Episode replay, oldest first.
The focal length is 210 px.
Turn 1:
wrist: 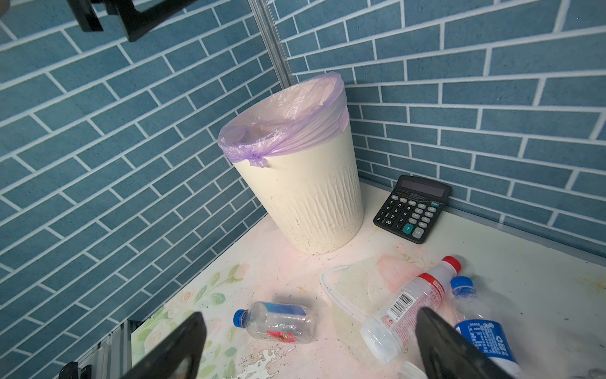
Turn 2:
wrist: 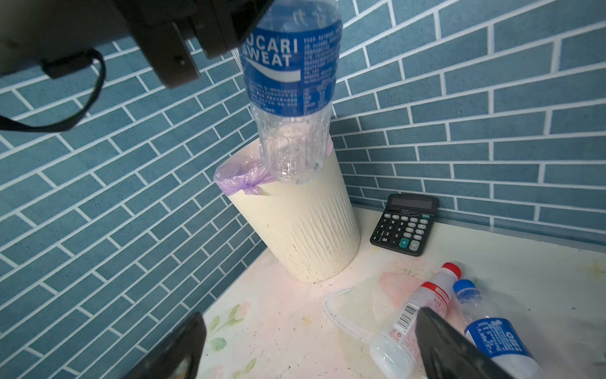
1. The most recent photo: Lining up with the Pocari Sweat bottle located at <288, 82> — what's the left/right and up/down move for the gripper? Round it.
Slide 1cm left and 9cm up.
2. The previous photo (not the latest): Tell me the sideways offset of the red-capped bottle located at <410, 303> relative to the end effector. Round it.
Close to 16cm right.
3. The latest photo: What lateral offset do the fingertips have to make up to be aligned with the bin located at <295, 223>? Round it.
It's 2cm left.
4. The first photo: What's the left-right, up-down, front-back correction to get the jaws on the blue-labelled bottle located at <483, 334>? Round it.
It's 22cm right, 18cm down and 11cm forward.
